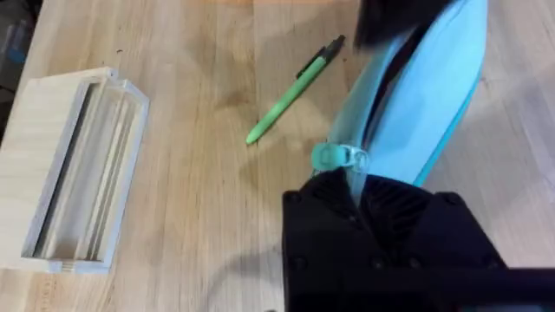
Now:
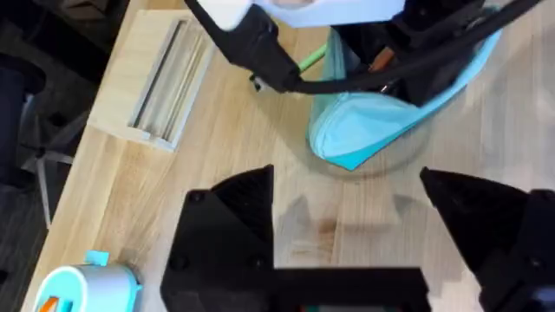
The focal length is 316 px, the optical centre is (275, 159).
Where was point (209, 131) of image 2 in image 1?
[158, 229]
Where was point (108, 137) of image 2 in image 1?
[5, 270]
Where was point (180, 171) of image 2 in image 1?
[124, 300]
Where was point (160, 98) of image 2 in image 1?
[75, 198]
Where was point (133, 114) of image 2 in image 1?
[31, 235]
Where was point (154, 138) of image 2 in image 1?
[73, 263]
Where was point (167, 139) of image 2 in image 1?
[95, 258]
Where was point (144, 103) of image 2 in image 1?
[48, 212]
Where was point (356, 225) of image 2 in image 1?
out of view
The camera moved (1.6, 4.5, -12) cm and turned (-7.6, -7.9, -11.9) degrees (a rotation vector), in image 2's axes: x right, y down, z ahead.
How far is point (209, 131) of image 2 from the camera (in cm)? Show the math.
Match in image 1: (158, 229)
Lens distortion: small
Without the rotation = (158, 229) rotated by (7.6, 7.9, 11.9) degrees = (200, 165)
Parallax in y = 165 − 131 = 34 px
Pixels from centre = 165 − 159 = 6 px
Depth = (focal length × move down − pixels from centre × move ahead) ÷ parallax = (316 × 4.5 − 6 × (-12)) ÷ 34 = (1422 − (-72)) ÷ 34 = 1494 ÷ 34 = 43.9 cm
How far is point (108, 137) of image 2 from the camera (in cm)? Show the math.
Match in image 1: (5, 270)
Lens distortion: small
Without the rotation = (5, 270) rotated by (7.6, 7.9, 11.9) degrees = (67, 170)
Parallax in x = 67 − 108 = -41 px
Pixels from centre = 67 − 275 = -208 px
Depth = (focal length × move right − pixels from centre × move ahead) ÷ parallax = (316 × 1.6 − (-208) × (-12)) ÷ (-41) = (505.6 − 2496) ÷ (-41) = -1990.4 ÷ (-41) = 48.5 cm
